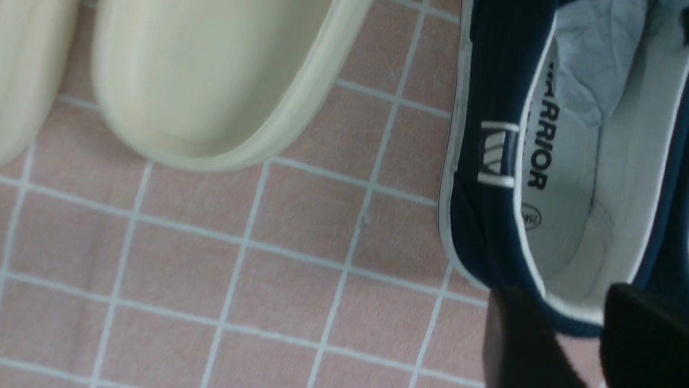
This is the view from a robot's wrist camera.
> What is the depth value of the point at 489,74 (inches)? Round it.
Around 8in
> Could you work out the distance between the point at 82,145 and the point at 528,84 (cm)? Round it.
Around 19cm
